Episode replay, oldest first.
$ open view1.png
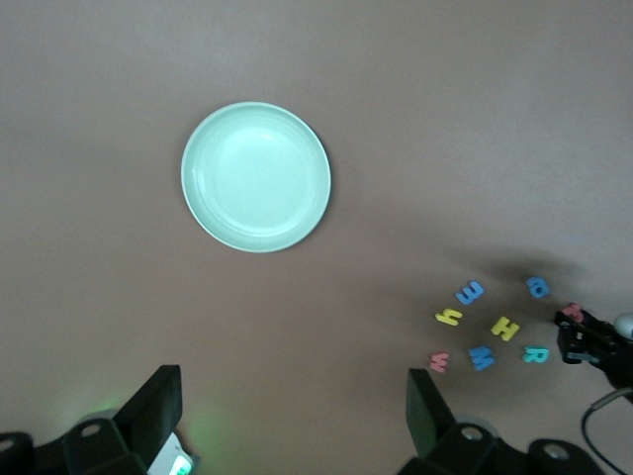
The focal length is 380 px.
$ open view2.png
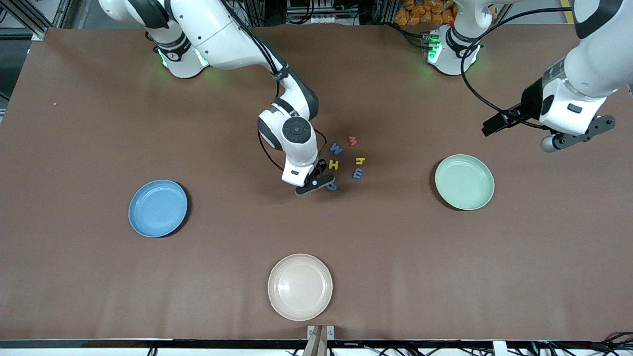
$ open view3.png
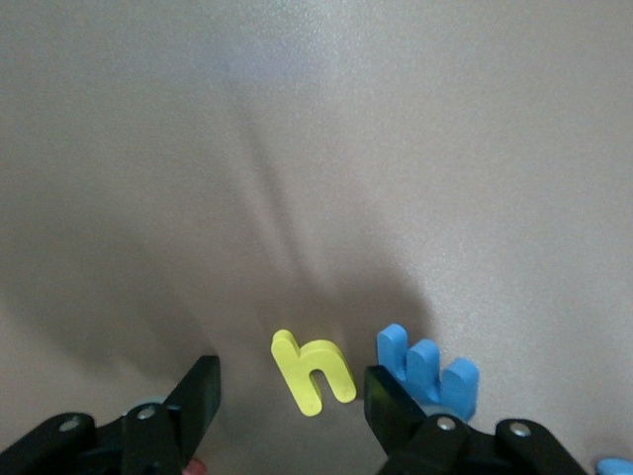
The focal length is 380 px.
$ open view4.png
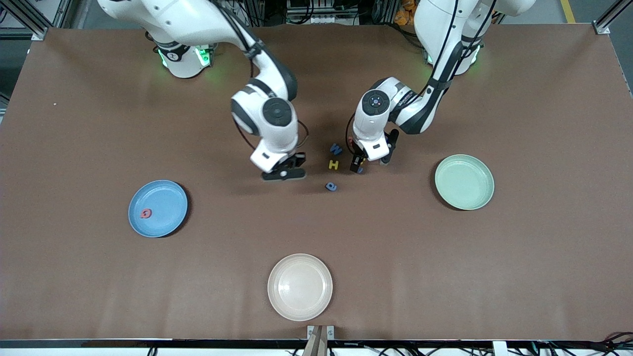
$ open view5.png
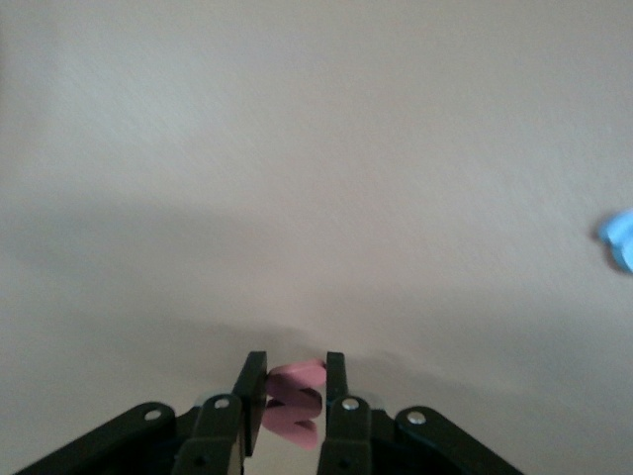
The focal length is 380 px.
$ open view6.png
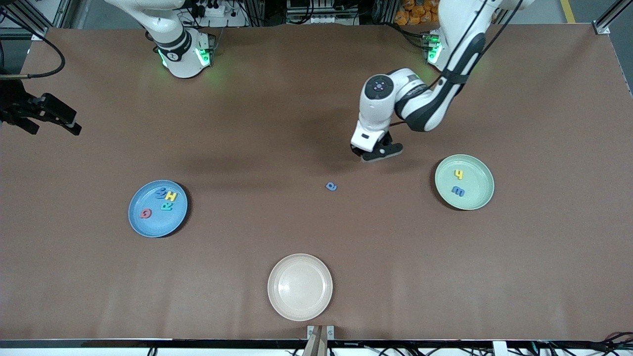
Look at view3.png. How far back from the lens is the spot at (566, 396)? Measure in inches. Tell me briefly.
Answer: Depth: 6.0 inches.
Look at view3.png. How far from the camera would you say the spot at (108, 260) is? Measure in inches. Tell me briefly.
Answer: Around 5.6 inches.
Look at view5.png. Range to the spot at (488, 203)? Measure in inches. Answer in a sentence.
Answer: Its depth is about 7.4 inches.
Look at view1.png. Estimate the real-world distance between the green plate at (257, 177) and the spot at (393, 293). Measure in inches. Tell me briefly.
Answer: ~10.4 inches
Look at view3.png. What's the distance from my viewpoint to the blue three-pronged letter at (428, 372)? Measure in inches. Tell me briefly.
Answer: Estimated at 4.9 inches.
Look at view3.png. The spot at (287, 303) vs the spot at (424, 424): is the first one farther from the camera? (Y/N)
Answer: Y
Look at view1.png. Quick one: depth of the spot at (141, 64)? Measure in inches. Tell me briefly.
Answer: Roughly 19.4 inches from the viewpoint.
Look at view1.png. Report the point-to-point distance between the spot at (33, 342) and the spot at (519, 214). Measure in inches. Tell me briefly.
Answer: Just about 30.5 inches.
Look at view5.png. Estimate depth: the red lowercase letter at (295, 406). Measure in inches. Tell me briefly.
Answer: Looks like 6.1 inches.
